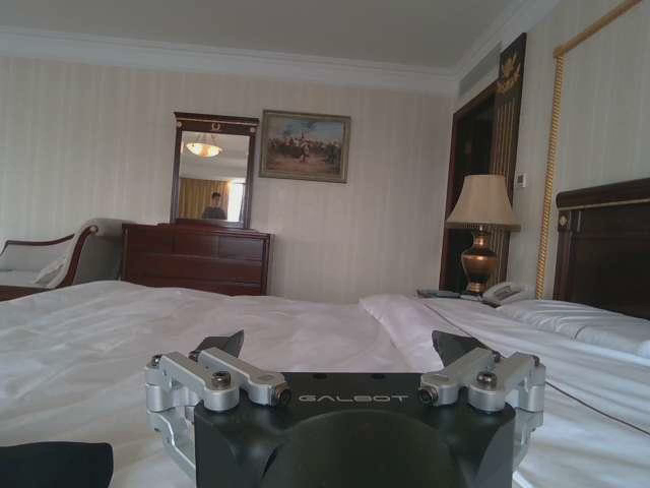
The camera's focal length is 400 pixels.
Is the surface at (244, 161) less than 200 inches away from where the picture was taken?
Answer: Yes
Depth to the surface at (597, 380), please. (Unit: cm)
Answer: 64.4 centimetres
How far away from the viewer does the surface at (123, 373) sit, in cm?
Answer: 69.5 centimetres
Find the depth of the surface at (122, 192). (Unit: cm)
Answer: 354.4 centimetres
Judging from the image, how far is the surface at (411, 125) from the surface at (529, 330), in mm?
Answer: 2972 millimetres
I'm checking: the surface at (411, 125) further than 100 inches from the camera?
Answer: Yes
